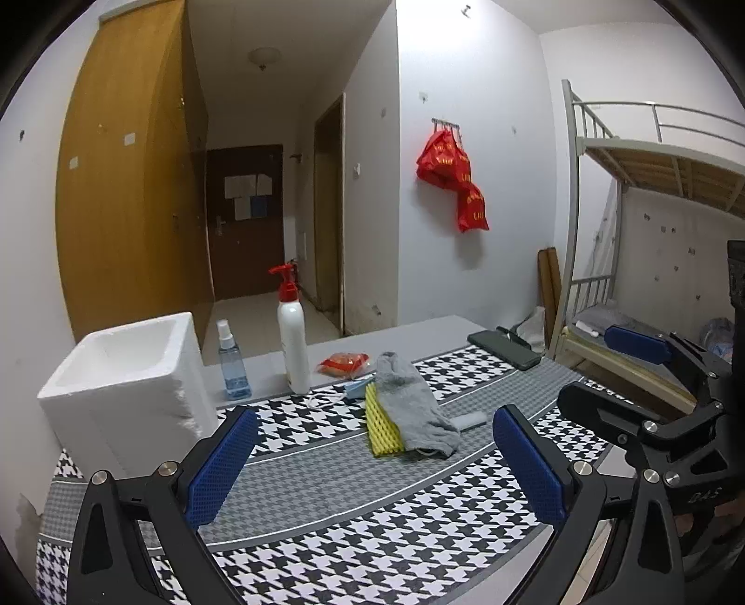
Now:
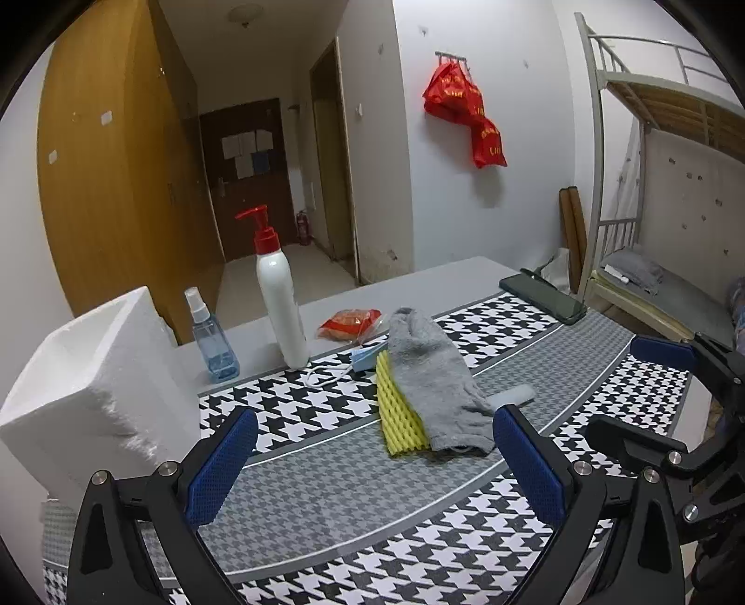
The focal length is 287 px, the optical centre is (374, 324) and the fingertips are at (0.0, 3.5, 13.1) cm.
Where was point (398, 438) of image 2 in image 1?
[381, 441]
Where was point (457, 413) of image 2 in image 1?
[425, 426]
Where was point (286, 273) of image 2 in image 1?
[301, 319]
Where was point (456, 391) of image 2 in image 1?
[424, 411]
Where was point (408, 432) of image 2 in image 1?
[388, 438]
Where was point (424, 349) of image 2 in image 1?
[402, 381]
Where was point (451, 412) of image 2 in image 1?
[420, 425]
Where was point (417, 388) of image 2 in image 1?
[396, 408]
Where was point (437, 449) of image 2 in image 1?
[409, 449]
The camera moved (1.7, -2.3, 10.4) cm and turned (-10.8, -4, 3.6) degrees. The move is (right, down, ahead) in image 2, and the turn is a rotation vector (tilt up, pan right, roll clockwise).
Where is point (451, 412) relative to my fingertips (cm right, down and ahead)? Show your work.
In image 1: (420, 425)
Lens distortion: small
With the camera's turn undone = (420, 425) rotated by (10.8, 4, -3.6) degrees = (443, 365)
Disparity in y = 365 - 412 = -47 px
Pixels from centre = 365 - 324 = 41 px
Depth = (focal length · move down - pixels from centre · move ahead) / disparity = (287 · (-2.3) - 41 · 10.4) / (-47) = (-660.1 - 426.4) / (-47) = -1086.5 / (-47) = 23.1 cm
Right of the camera ≈ 6.6 cm
Down from the camera ≈ 7.6 cm
From the fingertips = (right, down, depth) - fingertips = (6.6, 7.6, 23.1) - (0.0, 3.5, 13.1) = (6.6, 4.1, 10.0) cm
Would the fingertips close on that exact spot? no
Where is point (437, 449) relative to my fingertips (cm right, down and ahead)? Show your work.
In image 1: (409, 449)
Lens distortion: small
With the camera's turn undone = (409, 449) rotated by (10.8, 4, -3.6) degrees = (433, 387)
Disparity in y = 387 - 449 = -62 px
Pixels from centre = 387 - 324 = 63 px
Depth = (focal length · move down - pixels from centre · move ahead) / disparity = (287 · (-2.3) - 63 · 10.4) / (-62) = (-660.1 - 655.2) / (-62) = -1315.3 / (-62) = 21.2 cm
Right of the camera ≈ 5.1 cm
Down from the camera ≈ 10.2 cm
From the fingertips = (right, down, depth) - fingertips = (5.1, 10.2, 21.2) - (0.0, 3.5, 13.1) = (5.1, 6.7, 8.1) cm
Would the fingertips close on that exact spot? no
